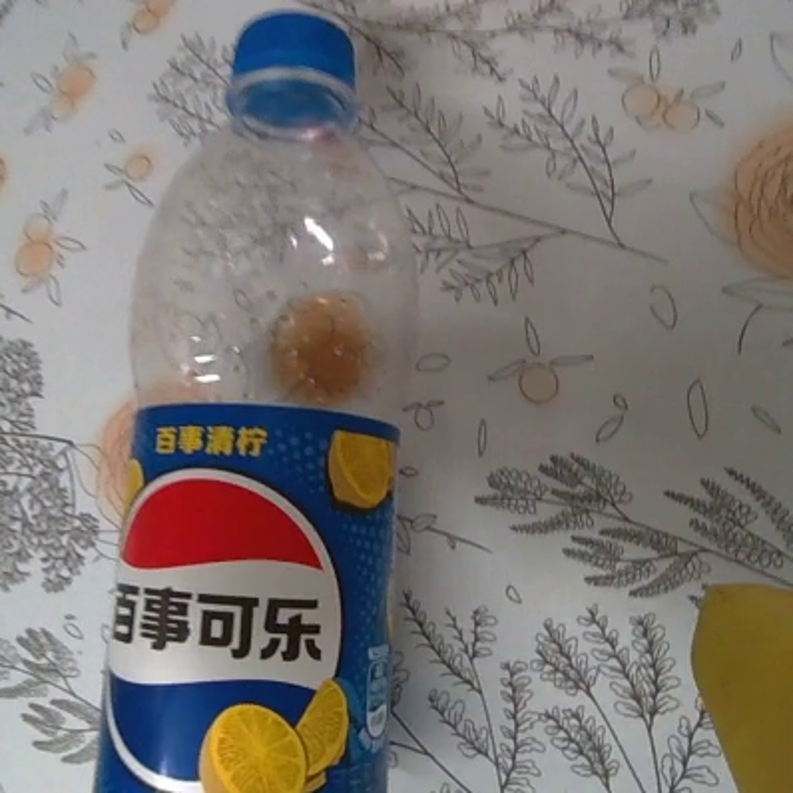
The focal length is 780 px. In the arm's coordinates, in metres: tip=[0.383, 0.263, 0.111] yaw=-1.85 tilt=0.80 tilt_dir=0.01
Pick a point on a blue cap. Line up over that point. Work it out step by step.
Blue cap: pixel (295, 62)
Going straight down, the gripper lands at: (398, 610)
Offset right in the picture ≈ -0.015 m
Offset up in the picture ≈ 0.117 m
Picture right, in the arm's axes = (cos(yaw), sin(yaw)) = (cos(-1.85), sin(-1.85)) = (-0.276, -0.961)
Picture up, in the arm's axes = (-sin(yaw), cos(yaw)) = (0.961, -0.276)
Move = offset right × picture right + offset up × picture up = -0.015 × (-0.276, -0.961) + 0.117 × (0.961, -0.276) = (0.117, -0.018) m
New position = tip + move = (0.383, 0.263) + (0.117, -0.018) = (0.500, 0.245) m
Distance to move = √(0.117² + (-0.018)²) = 0.118 m
Lined up before moving (within 0.02 m)? 0.118 ≥ 0.02, so no
